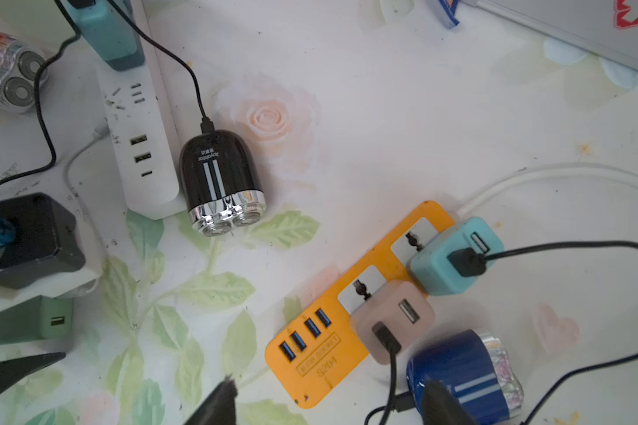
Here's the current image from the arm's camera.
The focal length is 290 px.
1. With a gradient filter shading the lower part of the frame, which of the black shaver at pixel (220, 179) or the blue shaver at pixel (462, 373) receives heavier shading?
the blue shaver
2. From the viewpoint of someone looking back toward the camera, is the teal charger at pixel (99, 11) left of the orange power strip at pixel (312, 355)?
no
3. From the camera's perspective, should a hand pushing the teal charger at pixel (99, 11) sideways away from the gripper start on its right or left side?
right
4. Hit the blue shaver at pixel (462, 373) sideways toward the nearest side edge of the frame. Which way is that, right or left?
right
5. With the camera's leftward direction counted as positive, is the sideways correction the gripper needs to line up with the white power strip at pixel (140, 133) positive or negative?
positive
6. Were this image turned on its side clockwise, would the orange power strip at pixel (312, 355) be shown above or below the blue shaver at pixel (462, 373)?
above
